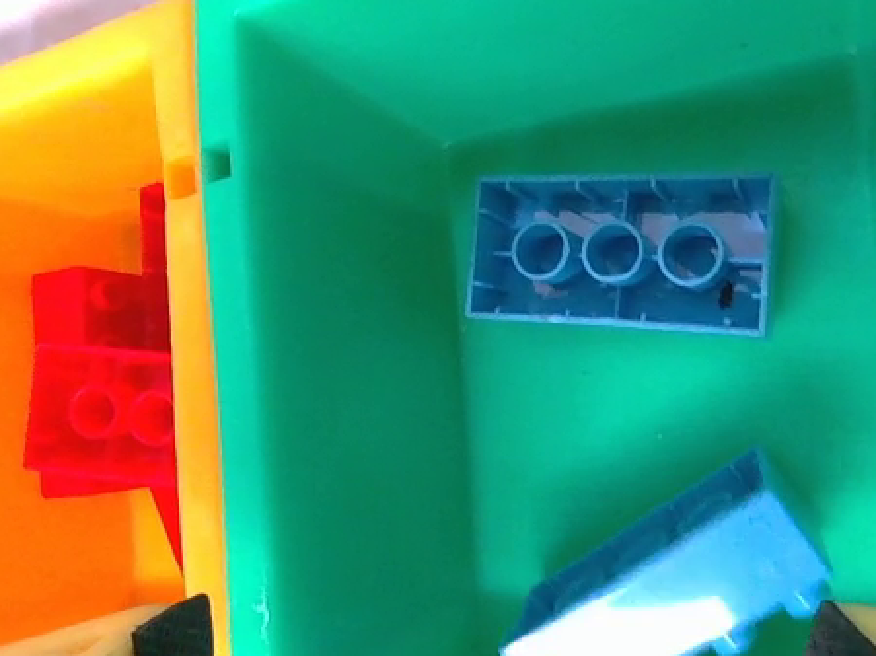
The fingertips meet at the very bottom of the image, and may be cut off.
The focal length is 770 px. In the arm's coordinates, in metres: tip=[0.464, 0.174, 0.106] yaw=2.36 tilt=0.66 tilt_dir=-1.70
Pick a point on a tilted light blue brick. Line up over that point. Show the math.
Tilted light blue brick: pixel (676, 600)
Spot straight below the gripper: (628, 559)
Offset right in the picture: about 0.008 m
Offset up in the picture: about -0.009 m
Picture right, in the arm's axes = (cos(yaw), sin(yaw)) = (cos(2.36), sin(2.36)) = (-0.710, 0.704)
Picture up, in the arm's axes = (-sin(yaw), cos(yaw)) = (-0.704, -0.710)
Move = offset right * picture right + offset up * picture up = 0.008 * (-0.710, 0.704) + (-0.009) * (-0.704, -0.710) = (0.001, 0.012) m
Goal = tip + move = (0.464, 0.174) + (0.001, 0.012) = (0.465, 0.186) m
Length of the move = sqrt(0.001^2 + 0.012^2) = 0.012 m
Lined up already (within 0.02 m)? 0.012 < 0.02, so yes
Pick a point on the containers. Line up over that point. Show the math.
Containers: pixel (345, 366)
Spot straight below the gripper: (628, 559)
Offset right in the picture: about -0.051 m
Offset up in the picture: about 0.036 m
Picture right, in the arm's axes = (cos(yaw), sin(yaw)) = (cos(2.36), sin(2.36)) = (-0.710, 0.704)
Picture up, in the arm's axes = (-sin(yaw), cos(yaw)) = (-0.704, -0.710)
Move = offset right * picture right + offset up * picture up = -0.051 * (-0.710, 0.704) + 0.036 * (-0.704, -0.710) = (0.011, -0.061) m
Goal = tip + move = (0.464, 0.174) + (0.011, -0.061) = (0.475, 0.113) m
Length of the move = sqrt(0.011^2 + (-0.061)^2) = 0.062 m
Lined up already (within 0.02 m)? 0.062 >= 0.02, so no
